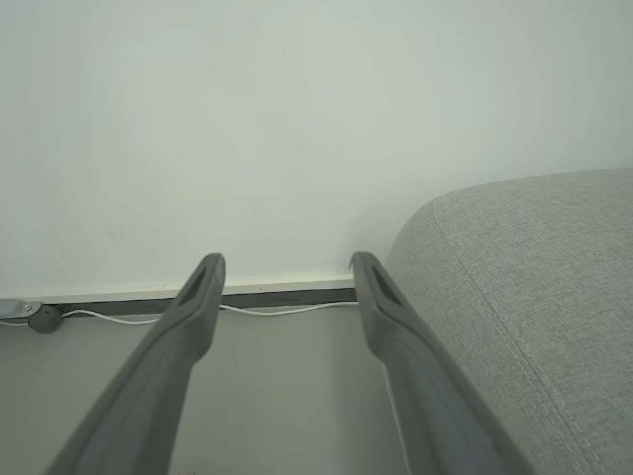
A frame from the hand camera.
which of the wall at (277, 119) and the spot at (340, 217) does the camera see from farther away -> the spot at (340, 217)
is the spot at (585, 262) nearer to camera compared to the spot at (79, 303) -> yep
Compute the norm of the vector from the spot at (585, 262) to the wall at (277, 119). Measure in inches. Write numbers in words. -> fourteen inches
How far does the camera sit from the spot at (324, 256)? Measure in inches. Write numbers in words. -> twenty-three inches
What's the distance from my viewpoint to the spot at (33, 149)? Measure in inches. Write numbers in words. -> seventeen inches
